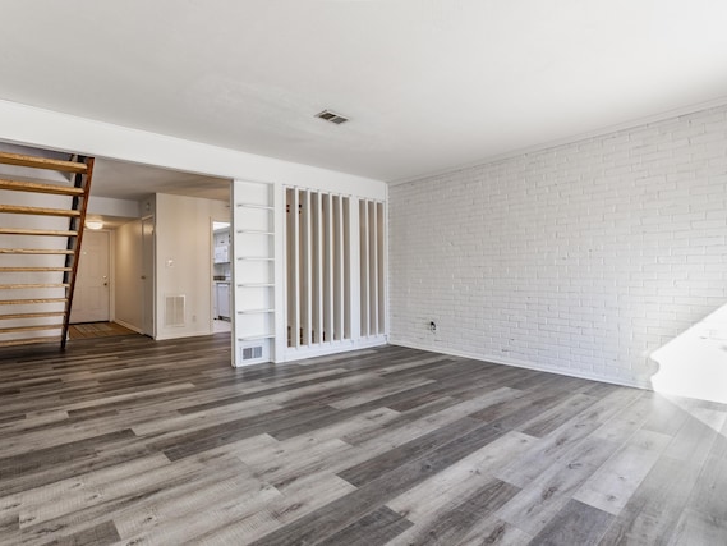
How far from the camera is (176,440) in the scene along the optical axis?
104 inches

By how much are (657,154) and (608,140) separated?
48cm

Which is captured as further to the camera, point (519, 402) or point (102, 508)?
point (519, 402)

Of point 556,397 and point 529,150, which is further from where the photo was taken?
point 529,150

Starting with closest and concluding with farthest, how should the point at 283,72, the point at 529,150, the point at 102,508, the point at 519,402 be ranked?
the point at 102,508 < the point at 283,72 < the point at 519,402 < the point at 529,150

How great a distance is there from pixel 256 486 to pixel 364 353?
362 centimetres

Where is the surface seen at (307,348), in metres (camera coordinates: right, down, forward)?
(-0.79, 1.06, 5.47)

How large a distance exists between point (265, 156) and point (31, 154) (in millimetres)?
2881

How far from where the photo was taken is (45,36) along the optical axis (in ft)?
7.86

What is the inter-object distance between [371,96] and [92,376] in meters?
4.19

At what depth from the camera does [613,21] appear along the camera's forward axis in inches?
92.1

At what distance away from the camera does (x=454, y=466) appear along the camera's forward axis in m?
2.32

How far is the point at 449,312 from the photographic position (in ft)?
18.3

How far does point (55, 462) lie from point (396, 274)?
4.82 meters

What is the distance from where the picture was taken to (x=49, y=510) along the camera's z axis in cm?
185

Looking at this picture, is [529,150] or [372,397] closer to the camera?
[372,397]

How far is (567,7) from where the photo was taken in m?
2.20

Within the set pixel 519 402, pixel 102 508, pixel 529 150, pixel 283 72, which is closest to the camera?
pixel 102 508

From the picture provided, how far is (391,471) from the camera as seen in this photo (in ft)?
7.39

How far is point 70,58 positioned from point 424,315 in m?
4.88

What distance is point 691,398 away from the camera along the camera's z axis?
3.57 meters

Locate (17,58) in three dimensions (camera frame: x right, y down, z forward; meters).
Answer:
(-2.35, -1.46, 2.63)

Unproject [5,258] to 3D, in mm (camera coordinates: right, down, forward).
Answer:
(-5572, -218, 6035)
